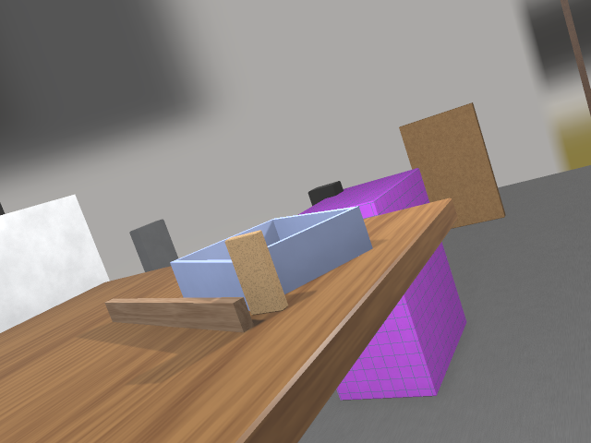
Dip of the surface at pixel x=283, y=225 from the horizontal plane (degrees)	90
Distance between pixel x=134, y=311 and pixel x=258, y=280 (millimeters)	188
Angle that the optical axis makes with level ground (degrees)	7
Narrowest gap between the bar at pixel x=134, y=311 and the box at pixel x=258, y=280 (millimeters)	17
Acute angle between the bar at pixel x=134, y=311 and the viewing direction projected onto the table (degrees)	40
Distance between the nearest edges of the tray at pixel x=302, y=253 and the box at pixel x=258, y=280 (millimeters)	6
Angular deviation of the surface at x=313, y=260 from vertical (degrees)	0
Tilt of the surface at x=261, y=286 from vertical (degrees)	0
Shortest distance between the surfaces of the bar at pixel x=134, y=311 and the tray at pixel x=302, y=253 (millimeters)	25
